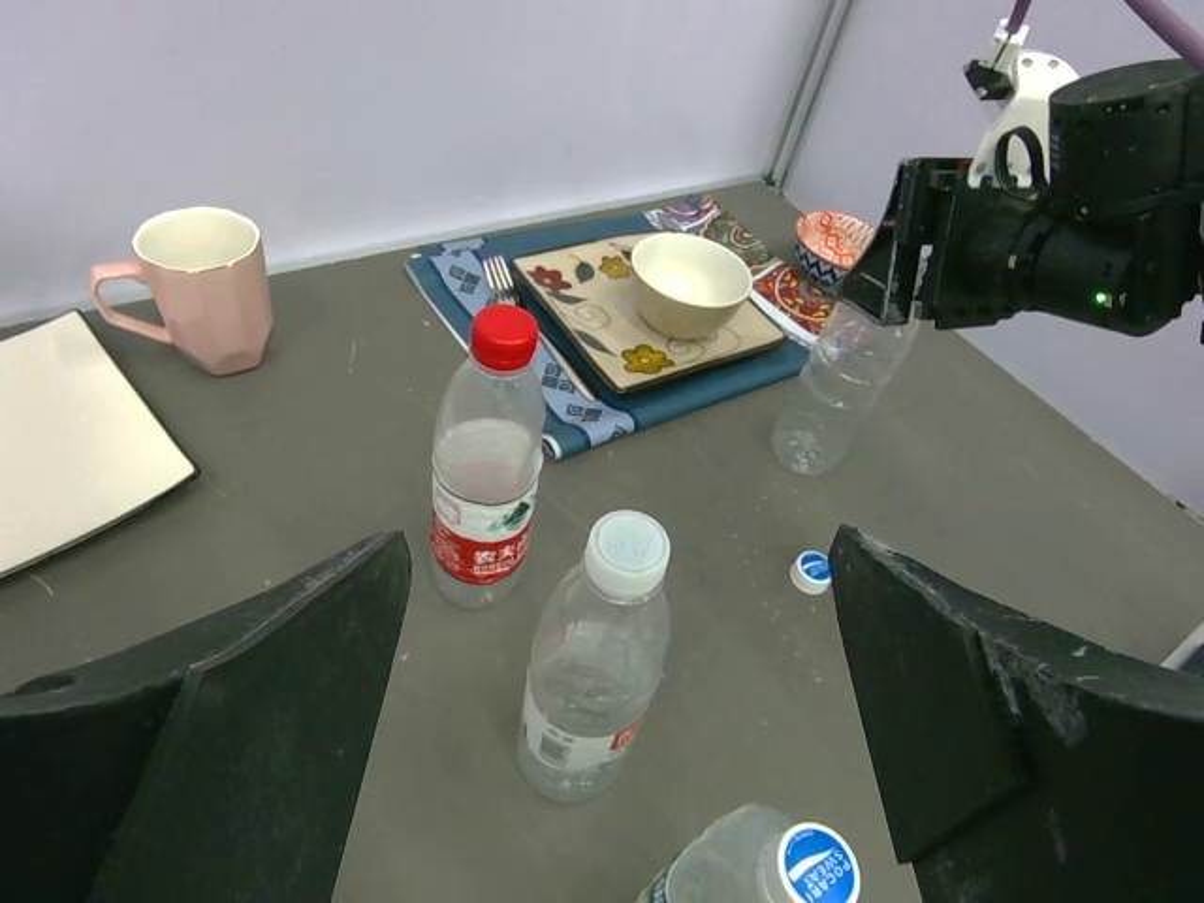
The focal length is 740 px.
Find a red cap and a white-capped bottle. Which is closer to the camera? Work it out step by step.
Red cap: at (503, 339), depth ≈ 34.4 cm
White-capped bottle: at (599, 644), depth ≈ 30.8 cm
Compare the depths: 30.8 < 34.4
Answer: white-capped bottle
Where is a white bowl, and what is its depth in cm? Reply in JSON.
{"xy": [697, 283], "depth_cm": 72.6}
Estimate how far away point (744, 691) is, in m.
0.495
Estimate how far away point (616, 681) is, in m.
0.317
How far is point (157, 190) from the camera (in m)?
0.625
